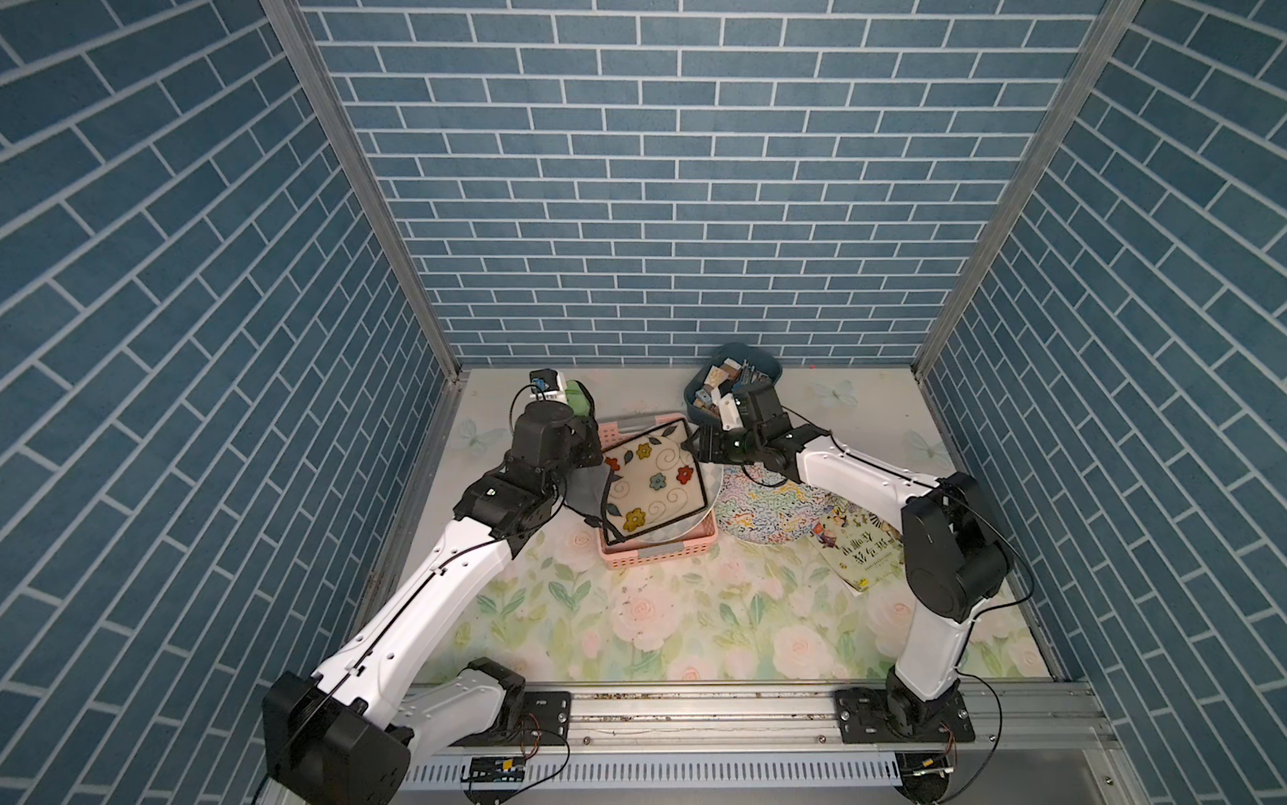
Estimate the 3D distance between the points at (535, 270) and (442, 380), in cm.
41.5
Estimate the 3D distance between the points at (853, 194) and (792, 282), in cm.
21.0
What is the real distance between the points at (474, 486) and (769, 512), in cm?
60.2
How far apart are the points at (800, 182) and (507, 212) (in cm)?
56.1
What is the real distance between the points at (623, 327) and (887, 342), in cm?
65.2
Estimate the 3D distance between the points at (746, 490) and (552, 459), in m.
0.537
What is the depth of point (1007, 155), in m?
0.895
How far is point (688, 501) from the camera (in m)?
0.908
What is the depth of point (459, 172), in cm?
89.9
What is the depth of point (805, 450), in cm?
65.9
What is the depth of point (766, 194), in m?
0.932
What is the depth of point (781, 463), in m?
0.691
